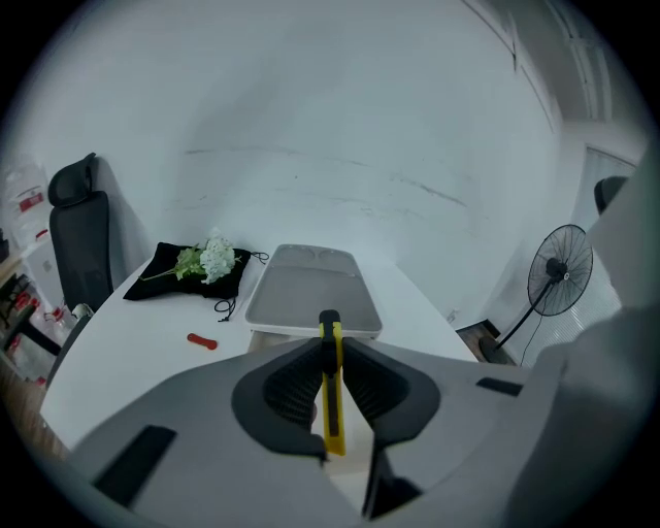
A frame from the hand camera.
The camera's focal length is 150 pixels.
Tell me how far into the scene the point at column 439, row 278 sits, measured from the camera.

~73.5 centimeters

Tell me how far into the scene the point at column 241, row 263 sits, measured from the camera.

~39.0 centimeters

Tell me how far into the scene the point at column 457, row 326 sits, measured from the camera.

~121.0 centimeters

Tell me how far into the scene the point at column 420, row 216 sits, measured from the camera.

~52.1 centimeters

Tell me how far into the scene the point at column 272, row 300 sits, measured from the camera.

~22.7 centimeters

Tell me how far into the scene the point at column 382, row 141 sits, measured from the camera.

~37.1 centimeters

